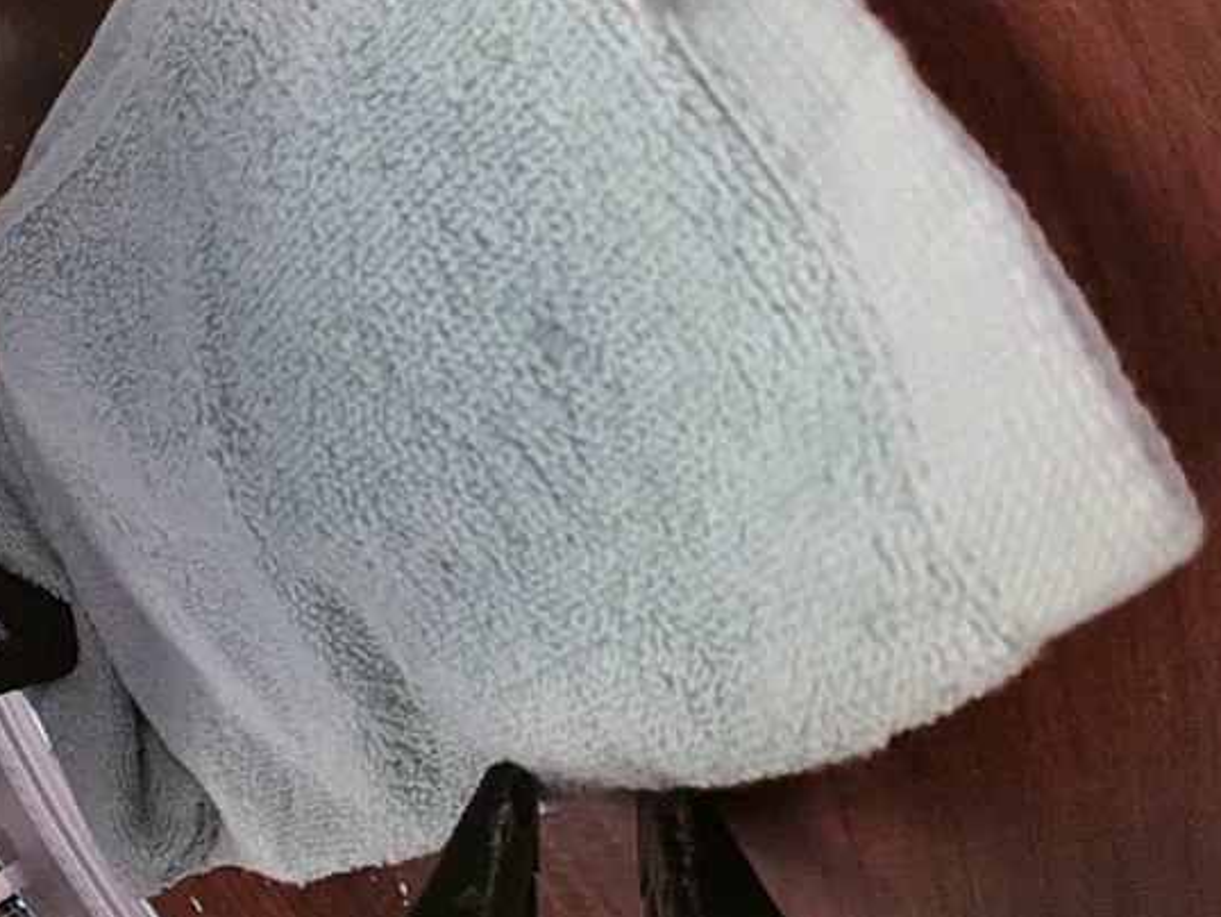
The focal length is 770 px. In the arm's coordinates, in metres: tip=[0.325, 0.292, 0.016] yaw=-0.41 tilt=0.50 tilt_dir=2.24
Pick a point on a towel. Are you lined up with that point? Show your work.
Towel: at (550, 377)
Going straight down, the gripper lands at: (591, 795)
Error right in the image ≈ -0.001 m
Error up in the image ≈ 0.057 m
Image right, in the arm's axes = (cos(yaw), sin(yaw)) = (cos(-0.41), sin(-0.41)) = (0.917, -0.399)
Image up, in the arm's axes = (-sin(yaw), cos(yaw)) = (0.399, 0.917)
Move = error right × image right + error up × image up = -0.001 × (0.917, -0.399) + 0.057 × (0.399, 0.917) = (0.022, 0.053) m
Target = tip + move = (0.325, 0.292) + (0.022, 0.053) = (0.347, 0.345) m
Distance to move = √(0.022² + 0.053²) = 0.057 m
Lined up (within 0.02 m)? 0.057 ≥ 0.02, so no
